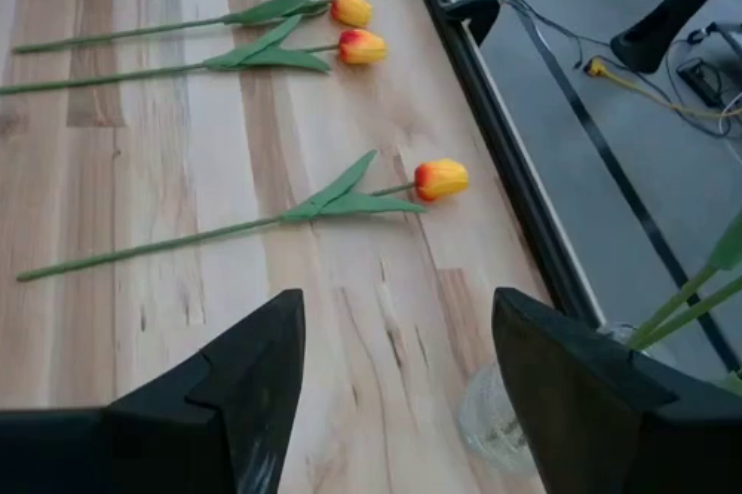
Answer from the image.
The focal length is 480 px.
Input: Taking the leaf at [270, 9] as zero, is the gripper's sideways error toward the camera's left or right?
Output: right
Input: Between the claim that the yellow-orange flower at [442, 180] is further left than the leaf and the claim that the leaf is further left than the yellow-orange flower at [442, 180], which is mistaken, the first claim or the second claim?
Output: the first claim
